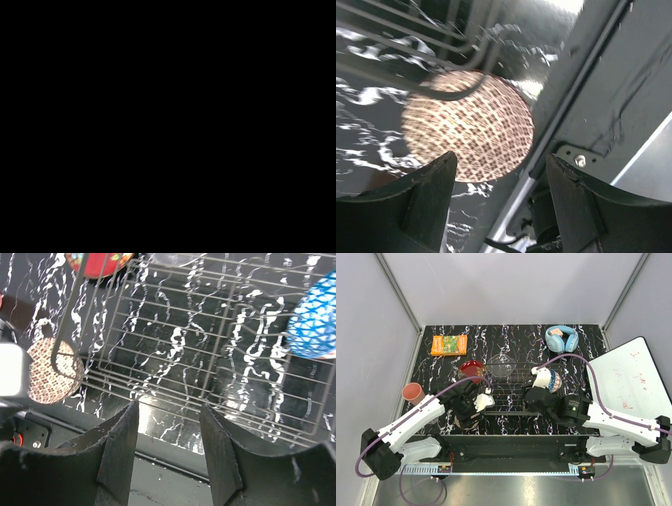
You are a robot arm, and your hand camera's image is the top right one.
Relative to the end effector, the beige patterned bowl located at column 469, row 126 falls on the left.
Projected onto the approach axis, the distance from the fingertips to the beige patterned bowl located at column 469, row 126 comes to 71mm.
